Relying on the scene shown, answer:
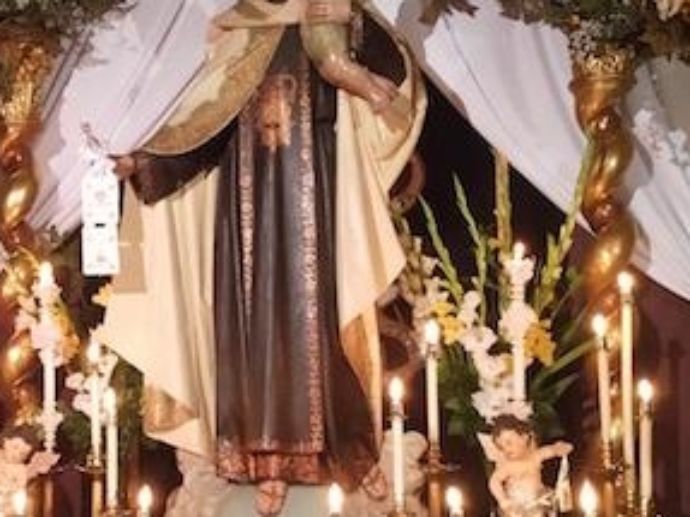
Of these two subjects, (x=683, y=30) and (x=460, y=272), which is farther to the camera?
(x=460, y=272)

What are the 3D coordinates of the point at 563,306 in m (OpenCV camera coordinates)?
(0.62, 0.14, 4.43)

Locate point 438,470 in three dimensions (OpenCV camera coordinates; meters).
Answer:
(0.24, 0.54, 3.92)

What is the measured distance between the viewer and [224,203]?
4.30 meters

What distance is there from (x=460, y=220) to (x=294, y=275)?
2.56ft

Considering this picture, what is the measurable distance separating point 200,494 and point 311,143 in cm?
102

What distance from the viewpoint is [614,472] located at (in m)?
3.86

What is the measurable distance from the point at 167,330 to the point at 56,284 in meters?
0.45

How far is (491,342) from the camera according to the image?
13.0 ft

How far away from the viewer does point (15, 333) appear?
14.8 ft

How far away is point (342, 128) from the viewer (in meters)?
4.26

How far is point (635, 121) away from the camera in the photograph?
4.26m

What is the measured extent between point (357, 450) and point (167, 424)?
0.54m

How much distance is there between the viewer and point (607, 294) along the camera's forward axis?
4.13 meters

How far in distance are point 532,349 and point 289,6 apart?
1151mm

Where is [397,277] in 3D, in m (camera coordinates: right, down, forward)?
(0.14, 0.05, 4.23)

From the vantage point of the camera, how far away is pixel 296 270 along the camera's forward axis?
4.16m

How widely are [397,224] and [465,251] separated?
0.44 metres

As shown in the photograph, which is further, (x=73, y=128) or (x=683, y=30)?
(x=73, y=128)

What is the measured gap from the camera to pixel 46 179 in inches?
179

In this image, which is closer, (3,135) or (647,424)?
(647,424)
